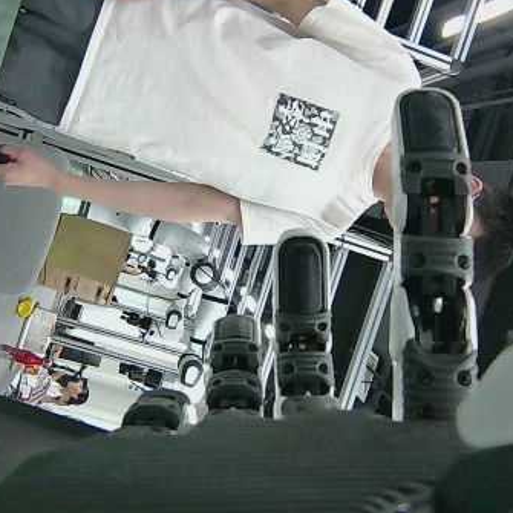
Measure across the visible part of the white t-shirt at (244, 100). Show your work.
Real size ~ 53.9 cm
Edges: (91, 44), (381, 151)
Apparent size = sqrt((381 - 91)**2 + (151 - 44)**2) = 309 px
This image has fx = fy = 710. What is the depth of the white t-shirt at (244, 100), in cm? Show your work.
Depth = focal length * real size / apparent size = 710 * 53.9 / 309 = 123.8 cm
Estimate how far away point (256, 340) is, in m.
0.227
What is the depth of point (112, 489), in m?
0.088
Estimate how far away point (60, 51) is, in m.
1.185
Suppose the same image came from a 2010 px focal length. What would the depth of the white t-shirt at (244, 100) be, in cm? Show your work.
Depth = focal length * real size / apparent size = 2010 * 53.9 / 309 = 350.6 cm
